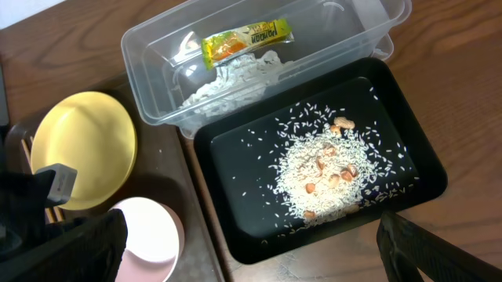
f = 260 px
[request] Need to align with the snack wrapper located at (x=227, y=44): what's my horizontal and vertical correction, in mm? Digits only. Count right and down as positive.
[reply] [-32, -45]
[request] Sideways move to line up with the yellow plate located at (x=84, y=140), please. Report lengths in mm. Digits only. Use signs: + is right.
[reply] -272
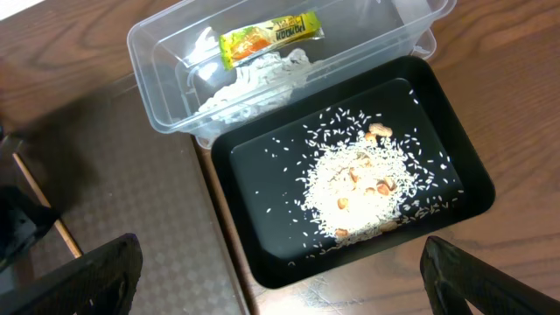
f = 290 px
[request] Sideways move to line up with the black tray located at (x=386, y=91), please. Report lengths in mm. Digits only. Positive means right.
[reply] 135
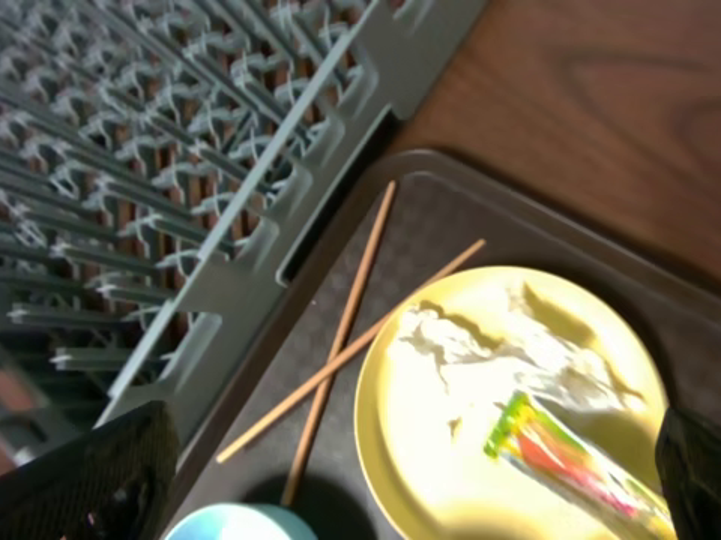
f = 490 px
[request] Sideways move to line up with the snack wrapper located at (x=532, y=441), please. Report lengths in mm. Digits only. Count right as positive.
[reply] 71
